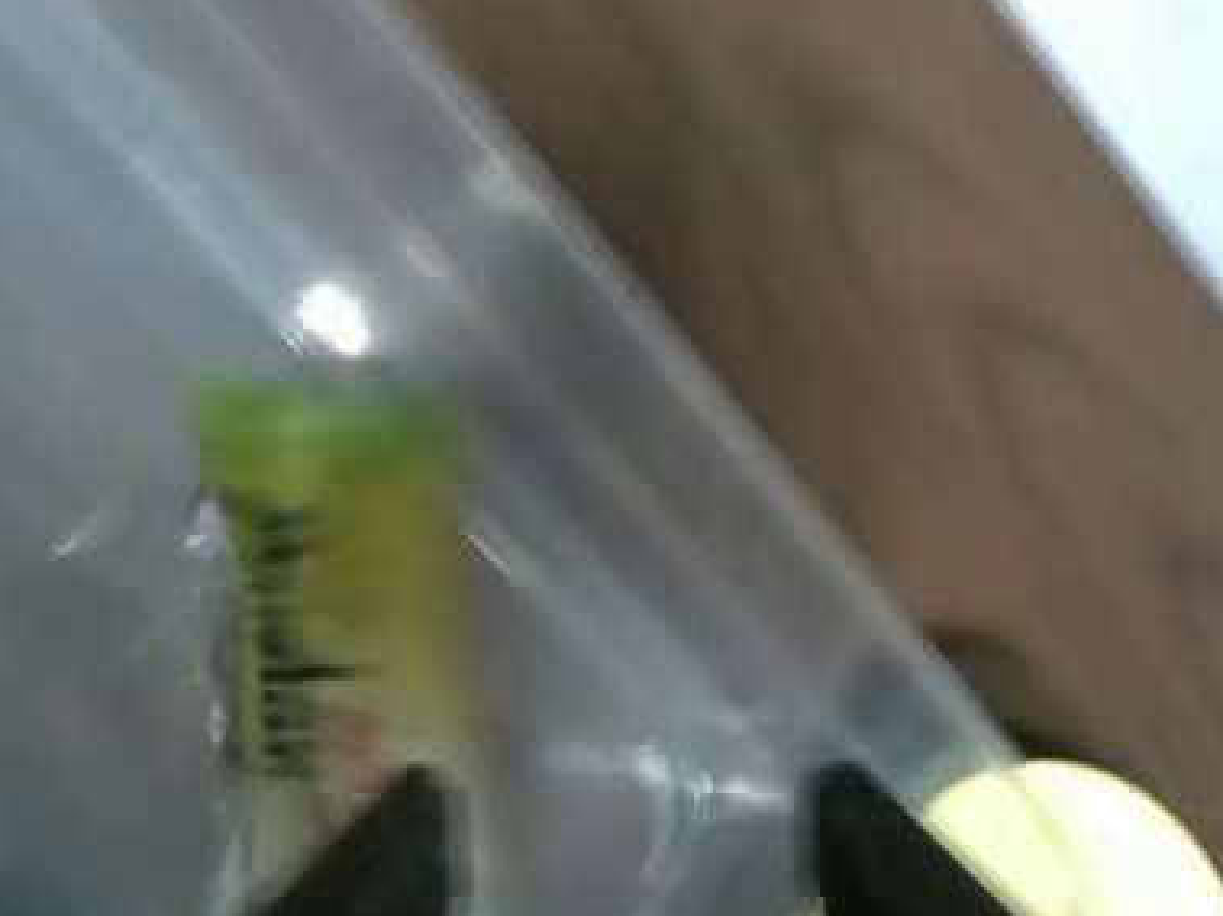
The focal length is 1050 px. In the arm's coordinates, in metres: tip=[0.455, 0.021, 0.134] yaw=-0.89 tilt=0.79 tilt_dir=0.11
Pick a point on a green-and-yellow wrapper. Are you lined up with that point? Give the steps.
Green-and-yellow wrapper: pixel (330, 591)
Spot straight below the gripper: (298, 721)
Offset right in the picture: about 0.005 m
Offset up in the picture: about 0.025 m
Picture right, in the arm's axes = (cos(yaw), sin(yaw)) = (cos(-0.89), sin(-0.89)) = (0.629, -0.777)
Picture up, in the arm's axes = (-sin(yaw), cos(yaw)) = (0.777, 0.629)
Move = offset right * picture right + offset up * picture up = 0.005 * (0.629, -0.777) + 0.025 * (0.777, 0.629) = (0.023, 0.012) m
Target = tip + move = (0.455, 0.021) + (0.023, 0.012) = (0.478, 0.033) m
Length of the move = sqrt(0.023^2 + 0.012^2) = 0.026 m
Lined up (within 0.02 m)? 0.026 >= 0.02, so no
